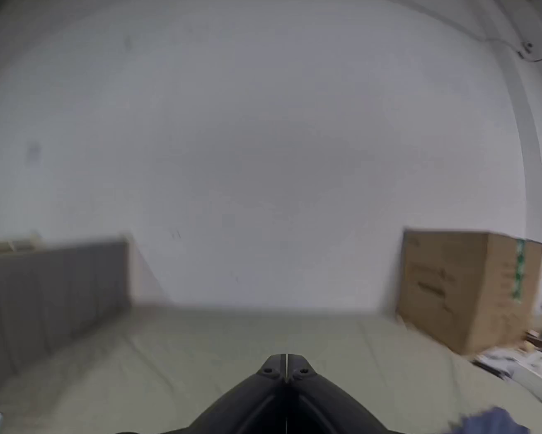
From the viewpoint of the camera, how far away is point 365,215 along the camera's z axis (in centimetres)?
120.0

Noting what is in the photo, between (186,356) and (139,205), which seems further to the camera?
(139,205)

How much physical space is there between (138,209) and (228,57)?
1.039 m

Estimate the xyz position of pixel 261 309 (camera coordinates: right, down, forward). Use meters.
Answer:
(-0.053, 0.473, 1.146)

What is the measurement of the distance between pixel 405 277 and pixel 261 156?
1017 millimetres

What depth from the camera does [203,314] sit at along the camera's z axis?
3.324 ft

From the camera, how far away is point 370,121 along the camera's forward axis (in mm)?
1238

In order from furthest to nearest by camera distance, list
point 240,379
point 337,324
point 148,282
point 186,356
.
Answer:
point 148,282 → point 337,324 → point 186,356 → point 240,379

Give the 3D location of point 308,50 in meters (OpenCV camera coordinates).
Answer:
(0.208, -1.075, 1.270)

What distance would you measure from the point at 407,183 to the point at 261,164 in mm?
841

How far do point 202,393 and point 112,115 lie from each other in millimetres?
1557

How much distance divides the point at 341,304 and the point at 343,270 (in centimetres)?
19.5

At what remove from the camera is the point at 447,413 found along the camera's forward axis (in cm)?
31.2

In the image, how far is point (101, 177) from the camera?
1.169 m

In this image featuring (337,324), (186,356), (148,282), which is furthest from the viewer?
(148,282)

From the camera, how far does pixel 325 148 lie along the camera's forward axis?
1.216 metres

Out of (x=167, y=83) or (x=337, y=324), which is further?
(x=167, y=83)

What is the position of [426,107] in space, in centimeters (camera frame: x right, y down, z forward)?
(100.5, -78.3, 126.2)

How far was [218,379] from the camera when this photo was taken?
51.9 centimetres

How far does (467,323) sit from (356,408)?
3.123 ft

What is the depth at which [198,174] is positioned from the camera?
3.892ft

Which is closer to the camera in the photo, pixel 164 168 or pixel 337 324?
pixel 337 324

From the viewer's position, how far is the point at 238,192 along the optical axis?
3.891 feet
